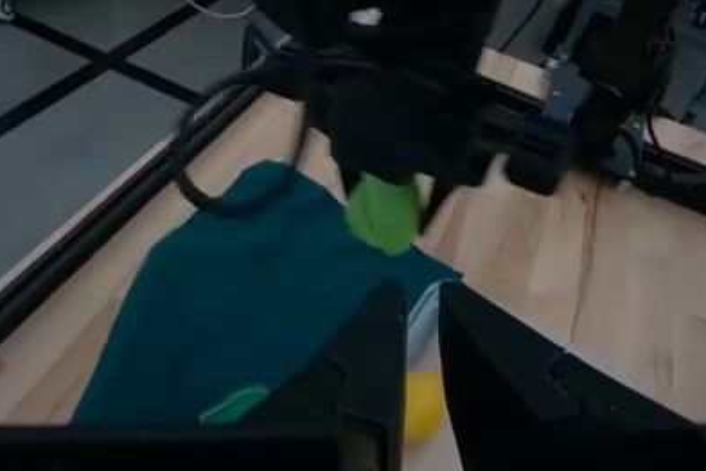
Given the gripper's current pointing direction, how far ahead of the fingertips is the light green toy @ [385, 205]?
=> 9.7 inches
